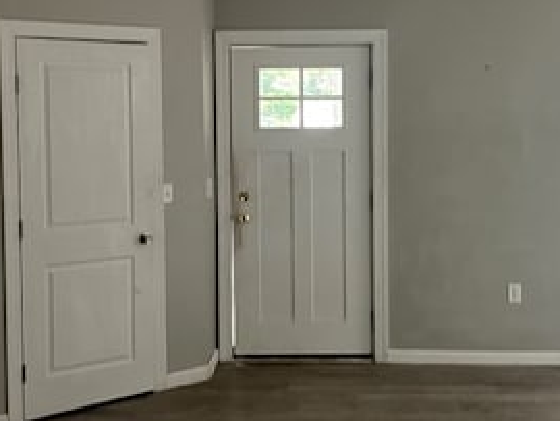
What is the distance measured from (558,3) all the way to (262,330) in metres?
2.66

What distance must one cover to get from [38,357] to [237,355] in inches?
59.5

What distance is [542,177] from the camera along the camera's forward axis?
18.6 ft

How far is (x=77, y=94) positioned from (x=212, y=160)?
1.14 metres

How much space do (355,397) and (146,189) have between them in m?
1.58

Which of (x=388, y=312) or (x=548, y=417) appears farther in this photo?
(x=388, y=312)

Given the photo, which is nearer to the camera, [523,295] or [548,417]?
[548,417]

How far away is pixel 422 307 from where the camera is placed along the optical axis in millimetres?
5800

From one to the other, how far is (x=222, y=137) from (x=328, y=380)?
157 cm

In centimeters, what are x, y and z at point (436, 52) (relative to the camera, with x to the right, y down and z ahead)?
(93, -94, 567)

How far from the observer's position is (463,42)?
5651 mm

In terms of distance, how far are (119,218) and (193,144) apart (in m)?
0.65

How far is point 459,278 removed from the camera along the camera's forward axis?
5768 mm

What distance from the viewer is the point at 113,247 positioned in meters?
5.02

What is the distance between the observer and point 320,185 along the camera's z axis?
19.1 feet

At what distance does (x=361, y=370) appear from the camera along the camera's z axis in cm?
568

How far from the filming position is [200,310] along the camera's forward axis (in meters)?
5.52

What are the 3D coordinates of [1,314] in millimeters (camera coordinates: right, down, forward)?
(-1342, 498, 4648)

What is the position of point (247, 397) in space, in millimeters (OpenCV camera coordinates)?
(-172, 1004, 5171)

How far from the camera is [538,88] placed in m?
5.63
